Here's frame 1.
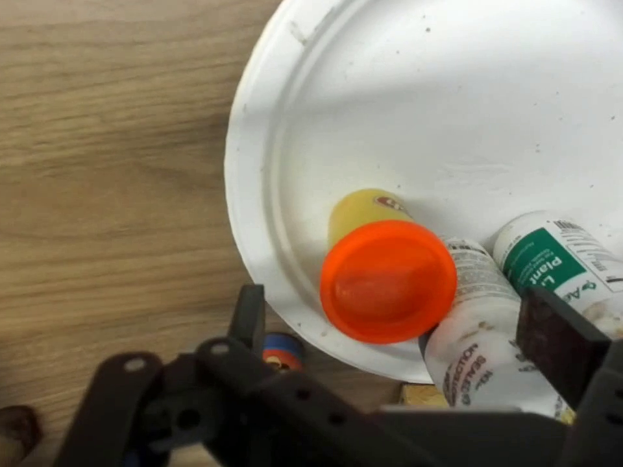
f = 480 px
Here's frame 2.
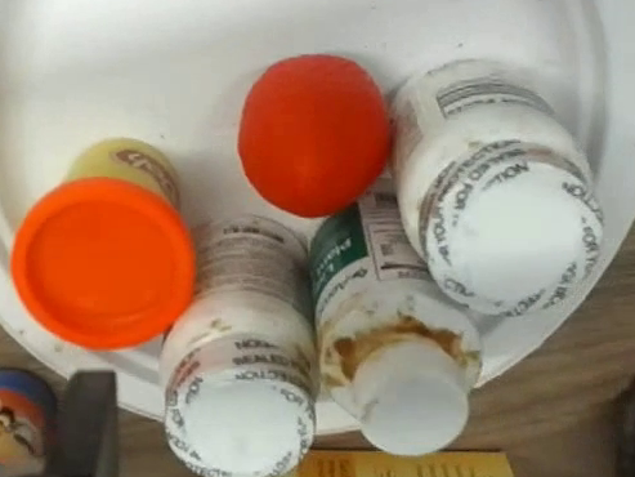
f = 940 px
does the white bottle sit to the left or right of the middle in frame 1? right
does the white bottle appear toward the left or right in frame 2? right
